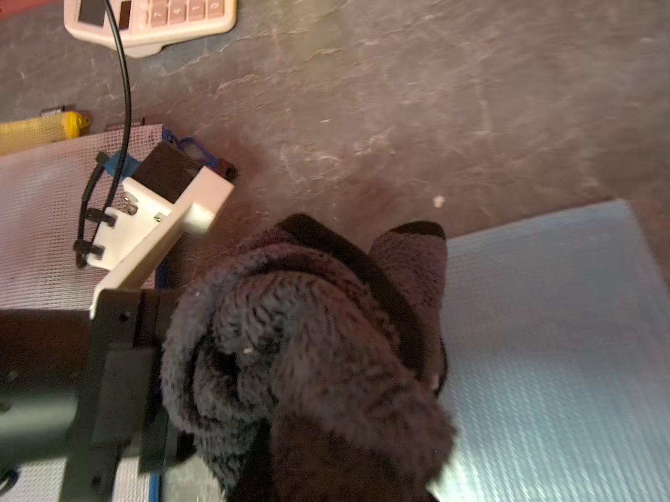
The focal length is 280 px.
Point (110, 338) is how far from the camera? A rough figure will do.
About 9 centimetres from the camera.

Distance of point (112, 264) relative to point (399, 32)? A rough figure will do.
The distance is about 24 centimetres.

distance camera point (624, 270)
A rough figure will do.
It's about 16 centimetres away.

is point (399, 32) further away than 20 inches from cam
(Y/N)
N.

